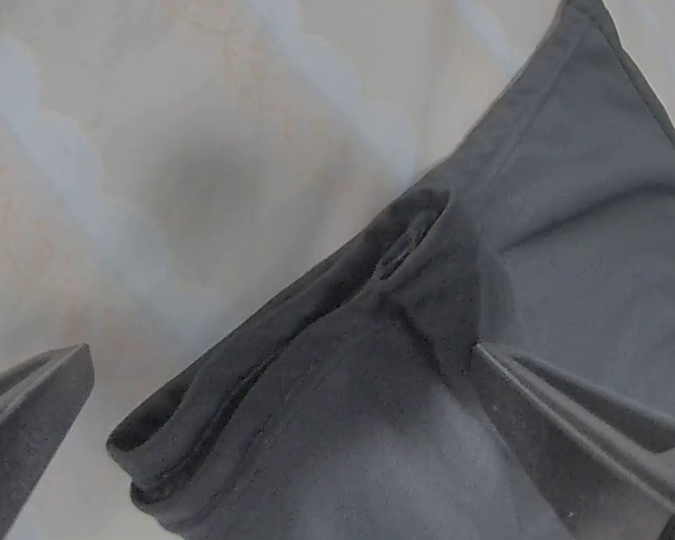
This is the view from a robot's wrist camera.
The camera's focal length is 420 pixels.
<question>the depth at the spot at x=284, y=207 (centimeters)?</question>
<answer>11.7 centimeters</answer>
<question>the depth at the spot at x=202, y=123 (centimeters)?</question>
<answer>10.5 centimeters</answer>
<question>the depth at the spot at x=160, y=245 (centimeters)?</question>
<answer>10.3 centimeters</answer>
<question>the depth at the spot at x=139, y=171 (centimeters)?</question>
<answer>9.9 centimeters</answer>
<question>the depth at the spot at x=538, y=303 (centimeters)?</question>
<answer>15.4 centimeters</answer>
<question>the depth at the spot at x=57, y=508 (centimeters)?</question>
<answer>9.6 centimeters</answer>
